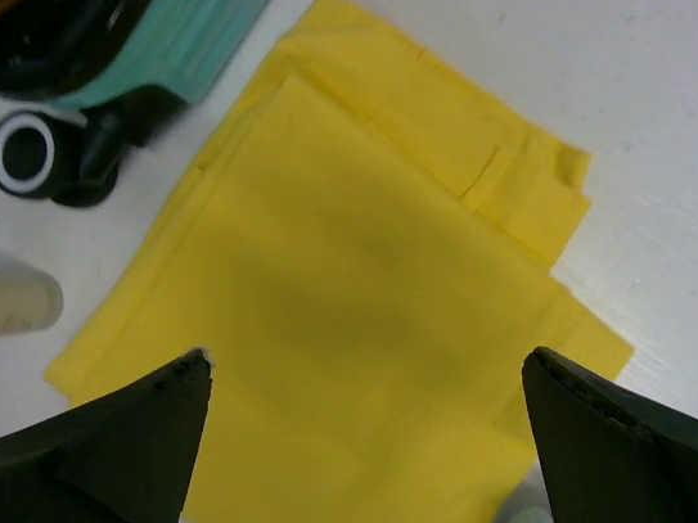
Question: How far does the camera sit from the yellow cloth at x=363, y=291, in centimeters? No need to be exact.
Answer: About 29 cm

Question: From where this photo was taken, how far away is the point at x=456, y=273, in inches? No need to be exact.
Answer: About 11 in

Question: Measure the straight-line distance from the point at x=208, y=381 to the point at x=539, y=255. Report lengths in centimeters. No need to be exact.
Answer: About 20 cm

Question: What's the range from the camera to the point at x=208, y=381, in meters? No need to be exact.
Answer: About 0.15 m

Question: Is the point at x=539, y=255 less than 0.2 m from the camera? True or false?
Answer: False

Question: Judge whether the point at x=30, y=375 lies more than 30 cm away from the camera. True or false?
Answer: True

